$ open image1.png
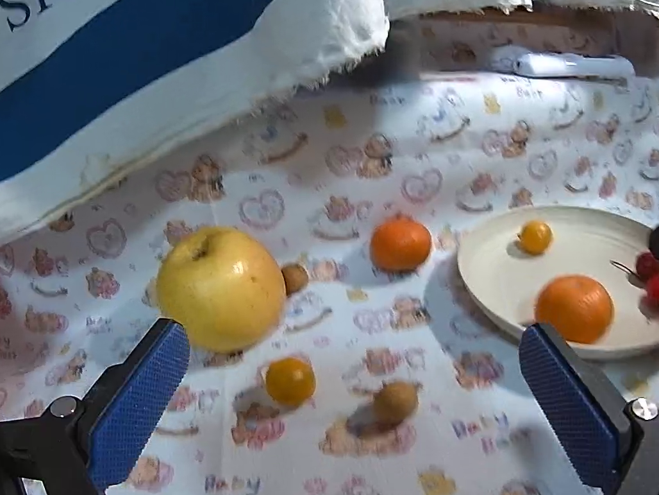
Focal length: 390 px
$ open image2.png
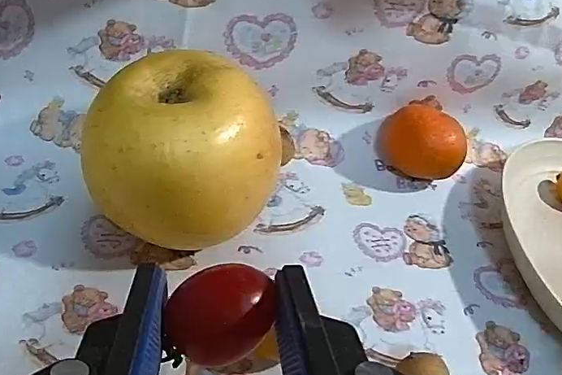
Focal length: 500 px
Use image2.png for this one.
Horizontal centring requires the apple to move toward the right.
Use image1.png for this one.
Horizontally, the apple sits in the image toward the left.
